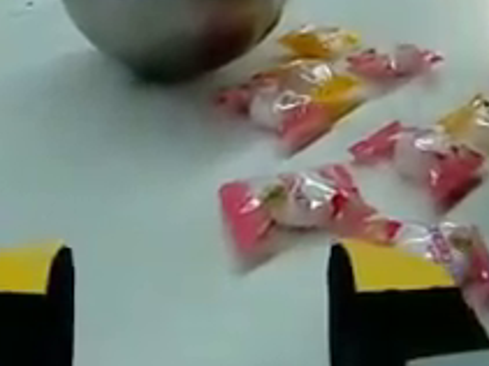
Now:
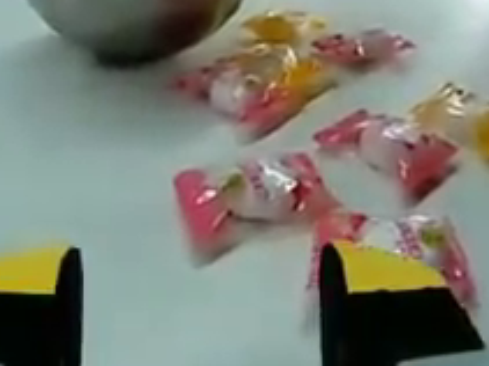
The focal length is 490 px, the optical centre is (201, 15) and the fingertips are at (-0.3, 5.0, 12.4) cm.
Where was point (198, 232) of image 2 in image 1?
[242, 241]
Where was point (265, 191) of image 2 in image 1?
[306, 201]
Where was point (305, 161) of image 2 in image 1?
[342, 172]
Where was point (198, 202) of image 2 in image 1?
[242, 212]
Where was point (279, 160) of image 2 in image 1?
[318, 172]
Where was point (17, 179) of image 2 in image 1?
[62, 192]
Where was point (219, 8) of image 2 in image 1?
[257, 27]
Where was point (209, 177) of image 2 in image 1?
[252, 188]
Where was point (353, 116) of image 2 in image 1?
[387, 129]
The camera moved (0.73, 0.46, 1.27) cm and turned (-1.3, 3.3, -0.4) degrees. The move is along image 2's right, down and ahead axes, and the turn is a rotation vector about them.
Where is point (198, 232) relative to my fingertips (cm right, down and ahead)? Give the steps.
Match in image 1: (242, 241)
Lens distortion: too large to triangulate
Depth by eye ≈ 19.7 cm
Right of the camera ≈ -0.2 cm
Down from the camera ≈ 9.4 cm
Offset = (right, down, depth) - fingertips = (-0.2, 9.4, 19.7) - (-0.3, 5.0, 12.4) = (0.1, 4.4, 7.3) cm
Between the fingers? no
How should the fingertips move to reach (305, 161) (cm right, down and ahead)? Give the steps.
Match in image 1: (342, 172)
Lens distortion: too large to triangulate
Depth by eye ≈ 24.1 cm
Right of the camera ≈ 5.4 cm
Down from the camera ≈ 7.5 cm
Offset = (right, down, depth) - fingertips = (5.4, 7.5, 24.1) - (-0.3, 5.0, 12.4) = (5.7, 2.5, 11.7) cm
Between the fingers? no
